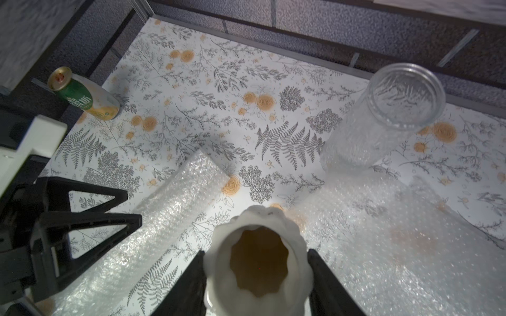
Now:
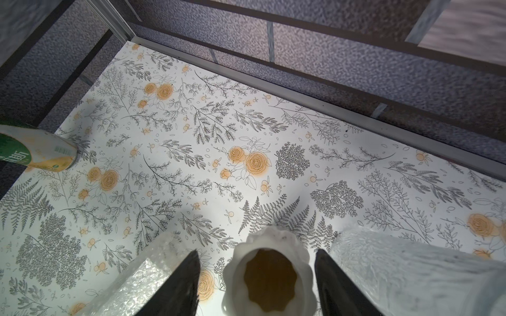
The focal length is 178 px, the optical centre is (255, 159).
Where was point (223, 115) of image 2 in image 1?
[236, 70]
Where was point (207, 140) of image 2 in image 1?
[225, 89]
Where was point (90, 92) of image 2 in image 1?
[123, 60]
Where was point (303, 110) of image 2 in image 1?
[299, 62]
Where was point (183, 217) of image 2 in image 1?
[212, 143]
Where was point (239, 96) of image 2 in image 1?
[249, 55]
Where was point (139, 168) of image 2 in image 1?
[173, 113]
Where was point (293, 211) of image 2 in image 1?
[294, 131]
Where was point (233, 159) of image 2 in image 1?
[247, 101]
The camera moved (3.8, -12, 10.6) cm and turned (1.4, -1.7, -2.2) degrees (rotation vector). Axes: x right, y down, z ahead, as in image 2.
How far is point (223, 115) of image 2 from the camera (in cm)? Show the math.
Same point in image 1: (236, 70)
Lens distortion: small, but non-square pixels can throw off triangulation
Depth ≈ 35.2 cm
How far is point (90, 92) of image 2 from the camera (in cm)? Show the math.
Same point in image 1: (123, 60)
Lens distortion: small, but non-square pixels can throw off triangulation
Depth ≈ 42.8 cm
